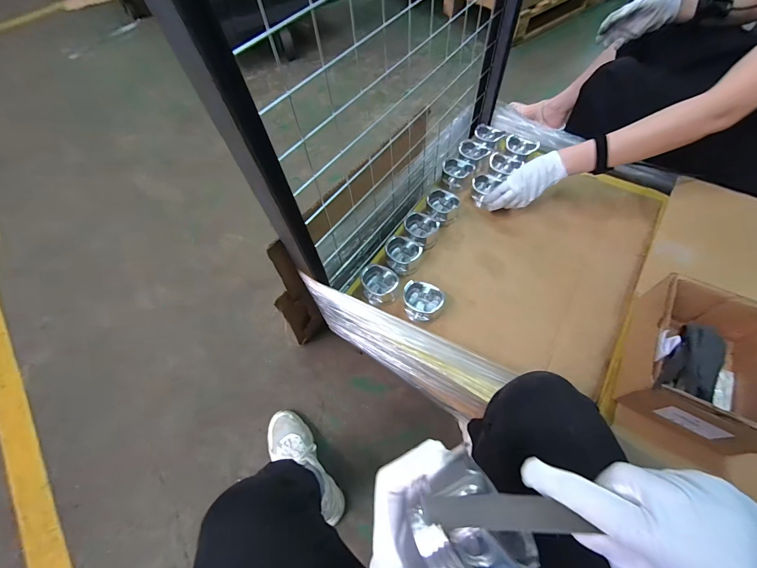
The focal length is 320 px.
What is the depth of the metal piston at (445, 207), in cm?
74.9
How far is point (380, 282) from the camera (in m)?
0.64
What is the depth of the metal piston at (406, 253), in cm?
68.8
